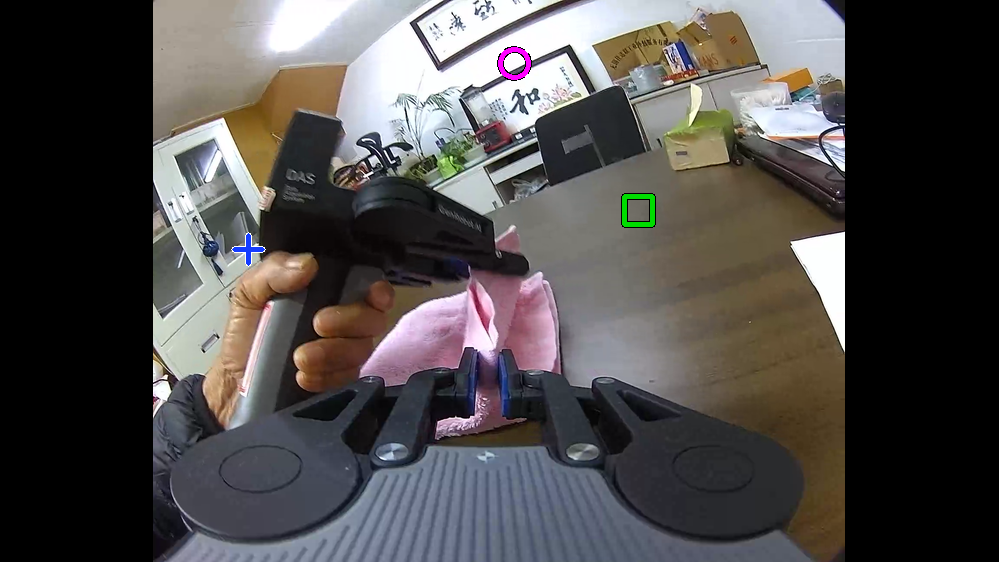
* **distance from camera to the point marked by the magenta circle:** 176 cm
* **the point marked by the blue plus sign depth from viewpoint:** 114 cm
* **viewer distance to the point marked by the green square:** 33 cm
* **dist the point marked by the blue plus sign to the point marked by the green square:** 150 cm
